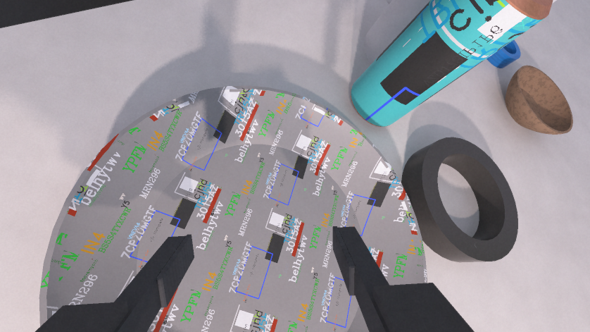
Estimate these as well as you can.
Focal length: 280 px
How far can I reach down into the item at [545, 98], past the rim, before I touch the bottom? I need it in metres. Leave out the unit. 0.022
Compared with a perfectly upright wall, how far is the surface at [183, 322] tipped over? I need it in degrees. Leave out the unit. 90
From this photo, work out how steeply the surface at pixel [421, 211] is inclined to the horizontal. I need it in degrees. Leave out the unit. 90
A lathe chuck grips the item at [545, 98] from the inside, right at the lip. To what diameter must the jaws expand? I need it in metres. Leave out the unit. 0.088
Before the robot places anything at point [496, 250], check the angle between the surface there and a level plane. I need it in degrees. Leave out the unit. 0
